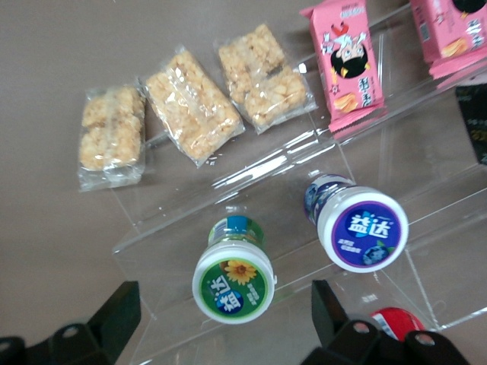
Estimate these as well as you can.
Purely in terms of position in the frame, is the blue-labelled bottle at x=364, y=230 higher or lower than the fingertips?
higher
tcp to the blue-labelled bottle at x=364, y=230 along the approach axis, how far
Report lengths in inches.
1.3
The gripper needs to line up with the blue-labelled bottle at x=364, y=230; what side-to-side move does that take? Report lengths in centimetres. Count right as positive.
+8.3
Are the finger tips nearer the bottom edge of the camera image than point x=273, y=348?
no
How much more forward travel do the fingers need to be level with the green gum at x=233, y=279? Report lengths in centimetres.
3.3
